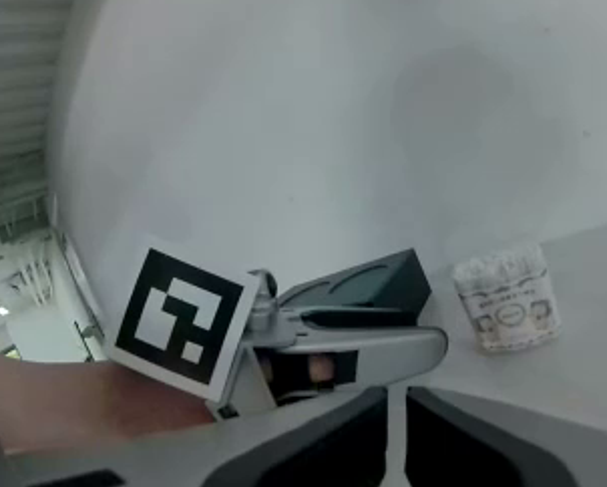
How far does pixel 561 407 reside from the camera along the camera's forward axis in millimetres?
127

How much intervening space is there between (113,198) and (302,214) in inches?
46.00

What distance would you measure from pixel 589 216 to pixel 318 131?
452 millimetres

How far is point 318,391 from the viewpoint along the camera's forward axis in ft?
0.538

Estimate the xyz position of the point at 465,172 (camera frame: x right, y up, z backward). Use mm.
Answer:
(225, 103, -377)

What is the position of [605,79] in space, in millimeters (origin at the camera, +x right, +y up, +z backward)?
(346, 202, -214)

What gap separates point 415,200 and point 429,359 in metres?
0.326

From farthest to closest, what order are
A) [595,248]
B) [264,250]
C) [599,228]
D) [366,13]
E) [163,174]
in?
[163,174] > [264,250] > [366,13] > [599,228] > [595,248]

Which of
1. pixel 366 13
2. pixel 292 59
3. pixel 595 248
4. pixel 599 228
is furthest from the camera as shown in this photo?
pixel 292 59

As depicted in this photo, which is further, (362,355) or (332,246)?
(332,246)

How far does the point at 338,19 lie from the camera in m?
0.421

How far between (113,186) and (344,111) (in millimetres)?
1250

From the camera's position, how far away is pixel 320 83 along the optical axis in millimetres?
484

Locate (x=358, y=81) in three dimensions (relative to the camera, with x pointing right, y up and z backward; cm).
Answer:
(7.7, 25.6, -43.7)

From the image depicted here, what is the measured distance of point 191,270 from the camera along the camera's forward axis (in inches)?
5.80

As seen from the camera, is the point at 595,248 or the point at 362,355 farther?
the point at 595,248

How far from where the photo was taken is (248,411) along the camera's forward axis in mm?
149

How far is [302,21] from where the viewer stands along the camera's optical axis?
0.465 meters

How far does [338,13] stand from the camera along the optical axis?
16.45 inches

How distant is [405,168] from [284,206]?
28.0 cm

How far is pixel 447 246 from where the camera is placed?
1.422 ft

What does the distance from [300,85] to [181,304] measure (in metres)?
0.481

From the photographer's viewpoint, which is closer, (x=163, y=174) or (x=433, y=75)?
(x=433, y=75)
